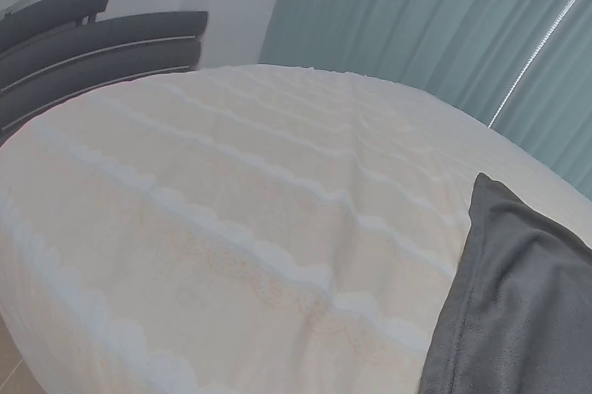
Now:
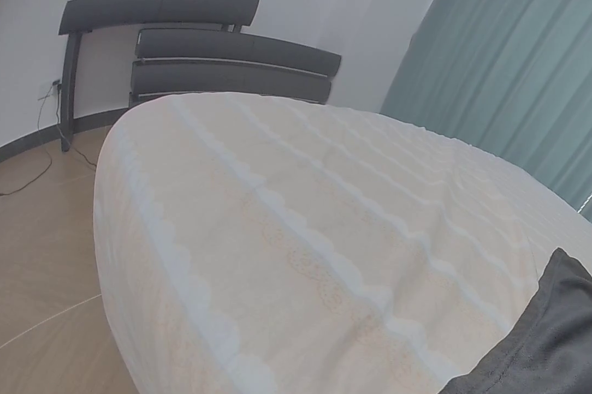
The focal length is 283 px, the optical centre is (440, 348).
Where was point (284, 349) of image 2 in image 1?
[243, 366]
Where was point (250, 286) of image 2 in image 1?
[182, 309]
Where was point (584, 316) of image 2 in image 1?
[521, 241]
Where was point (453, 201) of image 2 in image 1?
[363, 145]
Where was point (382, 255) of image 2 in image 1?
[307, 227]
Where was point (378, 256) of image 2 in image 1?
[304, 230]
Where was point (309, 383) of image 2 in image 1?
[282, 393]
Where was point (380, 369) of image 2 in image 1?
[345, 354]
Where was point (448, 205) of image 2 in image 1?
[359, 151]
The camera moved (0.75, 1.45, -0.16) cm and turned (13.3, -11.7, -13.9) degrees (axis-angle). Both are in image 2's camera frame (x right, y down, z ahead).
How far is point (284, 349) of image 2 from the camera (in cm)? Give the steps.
Match in image 1: (243, 366)
Lens distortion: too large to triangulate
Depth ~ 11.2 cm
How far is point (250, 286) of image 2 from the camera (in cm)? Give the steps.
Match in image 1: (182, 309)
Lens distortion: too large to triangulate
Depth ~ 12.0 cm
